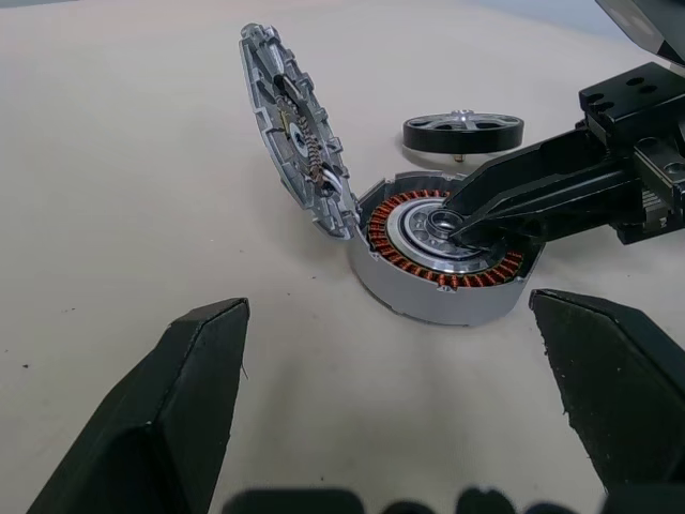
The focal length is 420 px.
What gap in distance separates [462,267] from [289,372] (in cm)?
8.0

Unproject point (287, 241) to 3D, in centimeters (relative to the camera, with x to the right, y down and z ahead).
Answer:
(-2.8, -0.9, 20.5)

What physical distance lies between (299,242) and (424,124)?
0.424ft

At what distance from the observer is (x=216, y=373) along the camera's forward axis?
80 millimetres

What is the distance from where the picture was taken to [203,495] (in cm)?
7.1

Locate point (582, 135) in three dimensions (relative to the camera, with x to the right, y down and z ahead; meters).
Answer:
(0.098, -0.051, 0.172)

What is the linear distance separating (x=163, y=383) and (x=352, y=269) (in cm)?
13.5

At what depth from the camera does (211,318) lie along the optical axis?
81 mm

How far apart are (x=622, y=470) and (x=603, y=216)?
0.378 ft

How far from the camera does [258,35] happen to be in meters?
0.131

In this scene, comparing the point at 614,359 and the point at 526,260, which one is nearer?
the point at 614,359

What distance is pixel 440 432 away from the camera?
0.138 m

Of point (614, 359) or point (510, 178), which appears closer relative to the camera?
point (614, 359)

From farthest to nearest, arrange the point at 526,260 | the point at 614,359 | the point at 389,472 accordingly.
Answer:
the point at 526,260 → the point at 389,472 → the point at 614,359

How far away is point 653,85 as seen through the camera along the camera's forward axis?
5.85 inches

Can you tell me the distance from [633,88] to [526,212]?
58 millimetres

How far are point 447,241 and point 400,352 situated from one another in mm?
54

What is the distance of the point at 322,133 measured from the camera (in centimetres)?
16.4

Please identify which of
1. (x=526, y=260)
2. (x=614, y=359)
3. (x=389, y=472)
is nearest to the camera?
(x=614, y=359)

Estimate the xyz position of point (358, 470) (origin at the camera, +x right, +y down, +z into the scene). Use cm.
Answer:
(0.4, 6.3, 12.5)

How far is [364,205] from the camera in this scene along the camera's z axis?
202mm

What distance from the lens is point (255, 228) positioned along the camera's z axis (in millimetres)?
210
